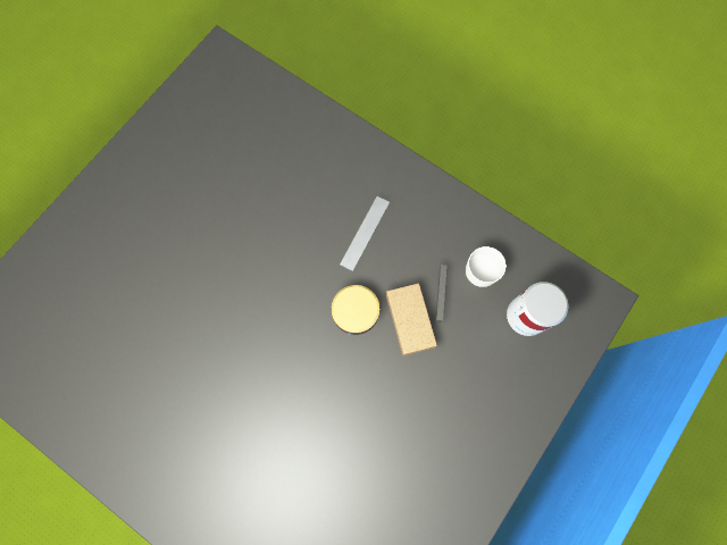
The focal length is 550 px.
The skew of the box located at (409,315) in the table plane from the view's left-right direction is 76 degrees.
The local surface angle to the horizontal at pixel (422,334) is 0 degrees.
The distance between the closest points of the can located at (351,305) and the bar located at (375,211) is 1.3 inches.
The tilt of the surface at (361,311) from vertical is 90 degrees.
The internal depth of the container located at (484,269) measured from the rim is 1.4 inches.
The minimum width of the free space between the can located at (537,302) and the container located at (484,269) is 1.7 inches.
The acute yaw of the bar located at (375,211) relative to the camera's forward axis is 27 degrees.
